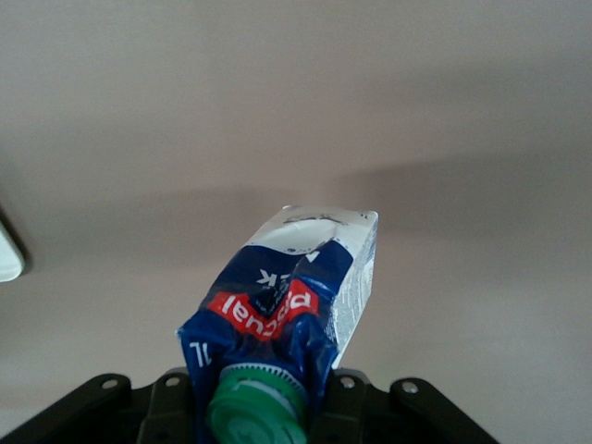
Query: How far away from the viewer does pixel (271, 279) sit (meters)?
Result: 0.137 m.
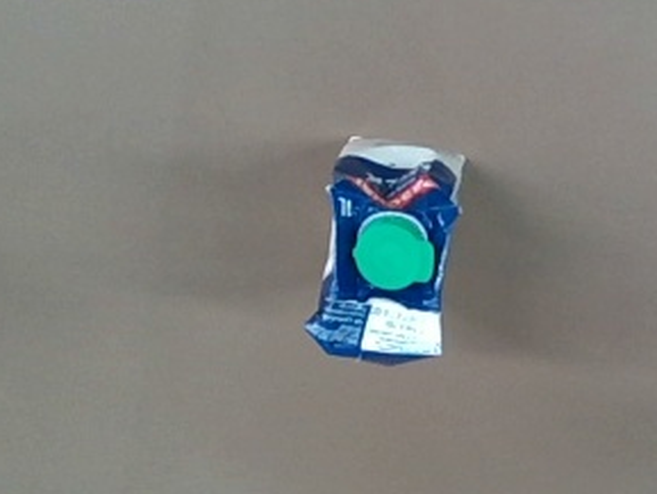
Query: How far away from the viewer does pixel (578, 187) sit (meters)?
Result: 0.555 m.
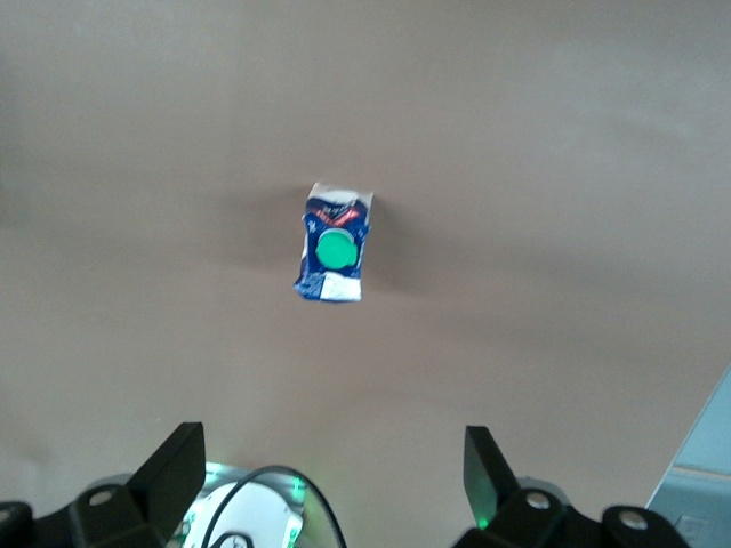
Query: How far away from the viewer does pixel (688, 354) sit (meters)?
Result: 0.640 m.
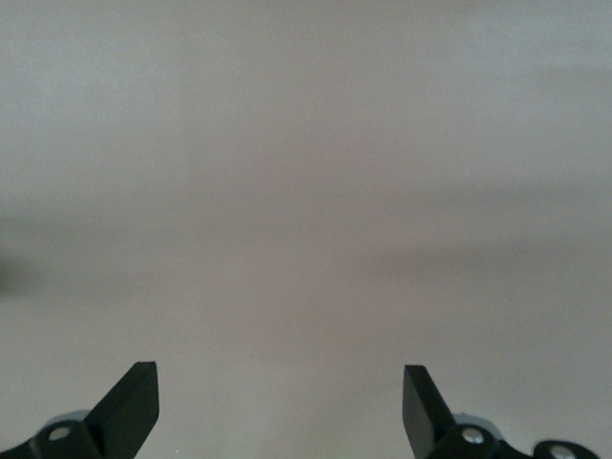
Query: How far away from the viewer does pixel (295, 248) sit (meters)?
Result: 0.573 m.
